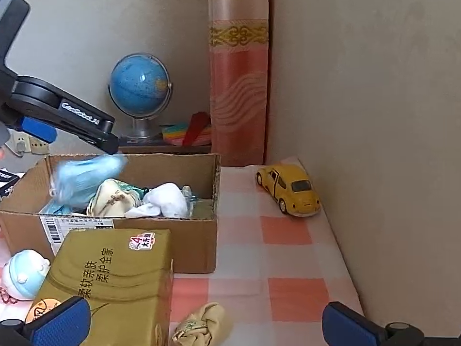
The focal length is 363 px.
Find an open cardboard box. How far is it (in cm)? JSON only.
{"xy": [194, 242], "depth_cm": 32.4}
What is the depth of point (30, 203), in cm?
39.0
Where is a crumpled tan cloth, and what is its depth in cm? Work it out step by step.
Position in the image: (201, 335)
Edge pixels: (179, 324), (213, 344)
Size in pixels = √((213 − 179)² + (344 − 324)²) = 39 px
Physical size ≈ 3.0 cm
Depth = focal length × physical size ÷ size in pixels = 363 × 3.0 ÷ 39 = 27.9 cm
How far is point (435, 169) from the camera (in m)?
0.20
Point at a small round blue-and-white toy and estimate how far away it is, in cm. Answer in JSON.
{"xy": [24, 274], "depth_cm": 29.0}
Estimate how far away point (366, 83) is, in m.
0.30
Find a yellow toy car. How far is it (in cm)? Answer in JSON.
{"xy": [290, 189], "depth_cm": 42.6}
